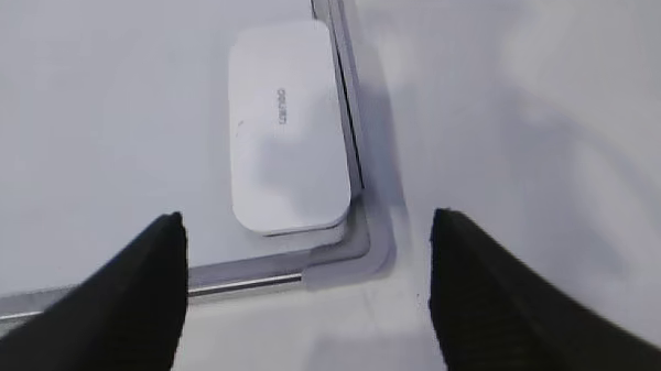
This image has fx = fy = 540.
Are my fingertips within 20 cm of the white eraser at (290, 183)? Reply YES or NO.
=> YES
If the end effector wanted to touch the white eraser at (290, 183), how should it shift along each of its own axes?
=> 0.5 cm to the left; 5.7 cm down; 12.8 cm forward
